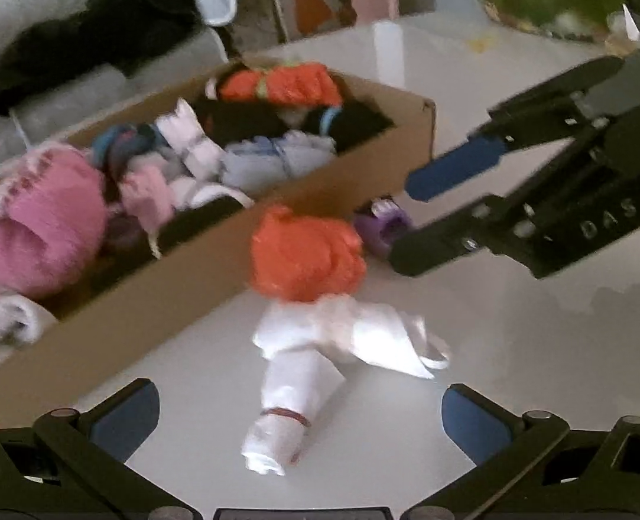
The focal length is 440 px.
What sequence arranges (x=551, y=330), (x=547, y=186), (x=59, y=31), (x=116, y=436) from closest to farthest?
(x=116, y=436) < (x=547, y=186) < (x=551, y=330) < (x=59, y=31)

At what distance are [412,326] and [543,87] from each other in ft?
0.477

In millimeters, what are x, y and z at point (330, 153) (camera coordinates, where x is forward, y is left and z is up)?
(267, -6, 65)

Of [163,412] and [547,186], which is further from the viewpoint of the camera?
[163,412]

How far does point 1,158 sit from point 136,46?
0.450 meters

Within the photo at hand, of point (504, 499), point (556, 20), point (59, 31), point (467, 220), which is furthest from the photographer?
point (59, 31)

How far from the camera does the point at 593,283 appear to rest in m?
0.202

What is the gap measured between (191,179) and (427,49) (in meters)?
0.386

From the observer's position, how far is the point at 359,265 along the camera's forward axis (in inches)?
7.78

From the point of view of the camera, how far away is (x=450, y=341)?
19.0 cm

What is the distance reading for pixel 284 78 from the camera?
0.289 m

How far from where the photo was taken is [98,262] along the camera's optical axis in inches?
9.44

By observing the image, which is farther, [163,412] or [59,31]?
[59,31]

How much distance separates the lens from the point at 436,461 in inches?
5.88

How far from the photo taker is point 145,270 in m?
0.181

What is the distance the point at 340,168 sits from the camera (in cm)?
22.9

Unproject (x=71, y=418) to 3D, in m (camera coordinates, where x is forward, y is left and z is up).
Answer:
(0.088, 0.059, -0.037)

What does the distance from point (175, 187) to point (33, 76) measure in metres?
0.997

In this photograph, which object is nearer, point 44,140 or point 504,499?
point 504,499

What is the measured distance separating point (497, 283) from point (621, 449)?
147 mm

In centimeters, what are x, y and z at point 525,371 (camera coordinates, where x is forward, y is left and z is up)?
(17.2, -8.9, -4.7)

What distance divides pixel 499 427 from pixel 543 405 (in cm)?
8.3

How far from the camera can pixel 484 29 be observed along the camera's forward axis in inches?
22.92
